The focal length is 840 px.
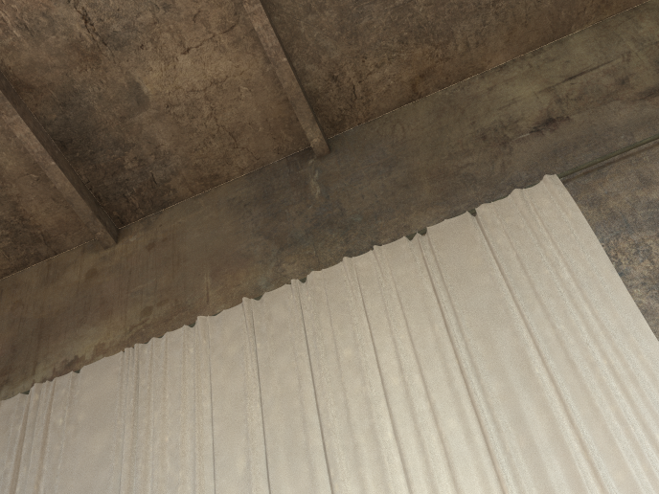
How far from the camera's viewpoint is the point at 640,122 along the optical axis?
372 inches

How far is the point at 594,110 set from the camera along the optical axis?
992 centimetres

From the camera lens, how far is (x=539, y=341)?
24.1ft

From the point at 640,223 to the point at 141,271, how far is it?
6.22 metres

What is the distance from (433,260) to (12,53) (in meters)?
5.64

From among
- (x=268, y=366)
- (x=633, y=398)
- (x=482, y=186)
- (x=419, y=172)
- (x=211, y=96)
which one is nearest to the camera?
(x=633, y=398)

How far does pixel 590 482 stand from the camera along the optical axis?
6.13 meters

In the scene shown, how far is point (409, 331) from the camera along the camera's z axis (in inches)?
320

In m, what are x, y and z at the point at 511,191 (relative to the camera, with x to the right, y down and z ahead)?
(1.95, -0.58, 9.08)

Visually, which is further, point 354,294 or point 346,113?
point 346,113

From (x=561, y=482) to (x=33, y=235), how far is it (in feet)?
27.9

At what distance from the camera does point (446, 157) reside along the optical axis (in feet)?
34.0

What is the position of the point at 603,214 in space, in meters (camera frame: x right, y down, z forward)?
(2.78, -0.33, 8.55)

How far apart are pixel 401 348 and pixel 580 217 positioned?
225 cm

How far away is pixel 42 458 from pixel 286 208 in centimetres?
422

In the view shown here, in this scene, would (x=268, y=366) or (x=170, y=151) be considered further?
(x=170, y=151)

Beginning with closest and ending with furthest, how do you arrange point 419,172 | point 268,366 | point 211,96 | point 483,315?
point 483,315, point 268,366, point 419,172, point 211,96

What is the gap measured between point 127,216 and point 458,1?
524 cm

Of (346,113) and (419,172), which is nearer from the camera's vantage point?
(419,172)

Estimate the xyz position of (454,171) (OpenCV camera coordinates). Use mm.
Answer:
(1473, -871, 10090)

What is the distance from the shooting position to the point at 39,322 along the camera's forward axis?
36.7 feet

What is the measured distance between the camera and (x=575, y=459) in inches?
248

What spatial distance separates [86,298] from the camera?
1116 cm
